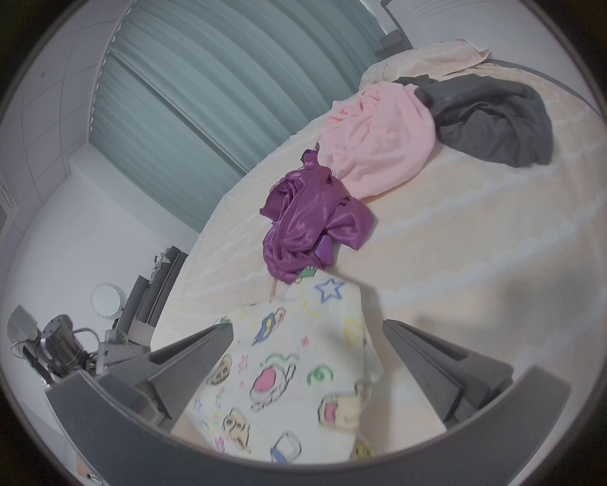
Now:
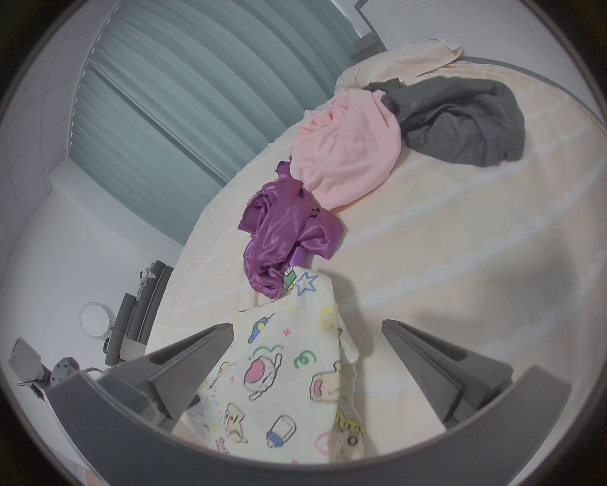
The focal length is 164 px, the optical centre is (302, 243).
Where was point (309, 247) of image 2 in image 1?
[337, 236]
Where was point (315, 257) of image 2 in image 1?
[342, 247]
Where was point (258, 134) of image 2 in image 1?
[281, 127]
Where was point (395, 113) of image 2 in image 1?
[429, 106]
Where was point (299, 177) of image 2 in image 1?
[328, 164]
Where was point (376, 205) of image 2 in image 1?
[408, 198]
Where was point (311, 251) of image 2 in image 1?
[339, 240]
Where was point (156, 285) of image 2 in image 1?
[170, 270]
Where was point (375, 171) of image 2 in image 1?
[408, 163]
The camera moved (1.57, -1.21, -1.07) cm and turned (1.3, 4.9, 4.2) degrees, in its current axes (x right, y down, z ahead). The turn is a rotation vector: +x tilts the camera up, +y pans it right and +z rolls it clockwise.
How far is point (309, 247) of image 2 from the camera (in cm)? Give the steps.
Same point in image 1: (337, 236)
Lens distortion: small
Corrected for the turn = (337, 236) rotated by (-1.3, -4.9, -4.2) degrees = (322, 238)
Disparity in x = 322 - 309 = 13 px
Pixels from centre = 322 - 302 = 20 px
Depth = (focal length * move right - pixels from centre * move ahead) / disparity = (164 * 1.57 - 20 * (-1.07)) / 13 = (257.48 - (-21.4)) / 13 = 278.88 / 13 = 21.5 cm
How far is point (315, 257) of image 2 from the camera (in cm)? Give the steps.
Same point in image 1: (342, 247)
Lens distortion: small
Corrected for the turn = (342, 247) rotated by (-1.3, -4.9, -4.2) degrees = (328, 248)
Disparity in x = 328 - 315 = 13 px
Pixels from centre = 328 - 302 = 26 px
Depth = (focal length * move right - pixels from centre * move ahead) / disparity = (164 * 1.57 - 26 * (-1.07)) / 13 = (257.48 - (-27.82)) / 13 = 285.3 / 13 = 21.9 cm
